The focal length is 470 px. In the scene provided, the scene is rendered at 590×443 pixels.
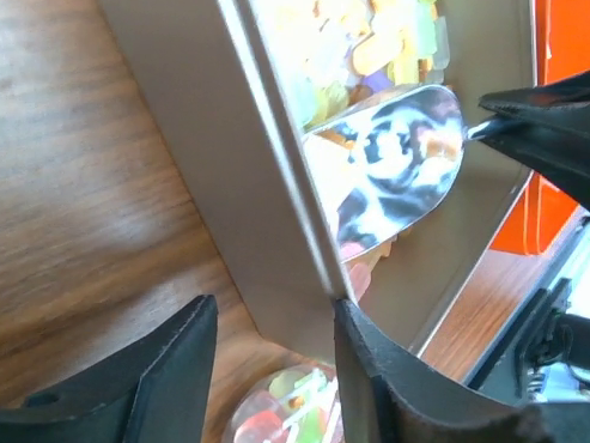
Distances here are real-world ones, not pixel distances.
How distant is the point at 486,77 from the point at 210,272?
0.188 meters

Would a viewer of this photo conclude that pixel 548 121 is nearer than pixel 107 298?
No

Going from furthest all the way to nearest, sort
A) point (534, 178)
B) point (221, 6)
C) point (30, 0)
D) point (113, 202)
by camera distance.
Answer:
point (534, 178) > point (113, 202) > point (30, 0) > point (221, 6)

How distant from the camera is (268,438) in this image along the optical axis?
180mm

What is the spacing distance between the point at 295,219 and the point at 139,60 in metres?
0.064

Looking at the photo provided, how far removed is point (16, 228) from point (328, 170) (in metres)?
0.102

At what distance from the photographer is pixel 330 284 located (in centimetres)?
14.2

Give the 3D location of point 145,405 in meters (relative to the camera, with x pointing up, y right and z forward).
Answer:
(-0.031, -0.025, 0.077)

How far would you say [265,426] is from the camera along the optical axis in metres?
0.184

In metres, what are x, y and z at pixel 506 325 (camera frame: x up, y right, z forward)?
(-0.110, 0.225, 0.489)

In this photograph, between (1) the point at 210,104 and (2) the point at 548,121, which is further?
(2) the point at 548,121

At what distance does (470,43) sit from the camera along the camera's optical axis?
0.252 metres

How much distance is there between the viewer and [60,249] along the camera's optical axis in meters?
0.137

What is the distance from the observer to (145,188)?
154 mm

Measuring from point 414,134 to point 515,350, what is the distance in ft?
1.337

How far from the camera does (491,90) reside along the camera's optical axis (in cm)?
26.2

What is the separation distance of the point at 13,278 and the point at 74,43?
0.222 feet

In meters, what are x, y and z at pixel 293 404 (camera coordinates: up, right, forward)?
(-0.075, 0.000, 0.189)

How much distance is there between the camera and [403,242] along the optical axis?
0.260 m

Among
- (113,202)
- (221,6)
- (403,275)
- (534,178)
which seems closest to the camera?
(221,6)

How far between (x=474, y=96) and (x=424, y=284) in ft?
0.391

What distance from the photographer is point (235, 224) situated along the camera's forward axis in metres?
0.157

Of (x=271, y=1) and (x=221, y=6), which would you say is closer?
(x=221, y=6)
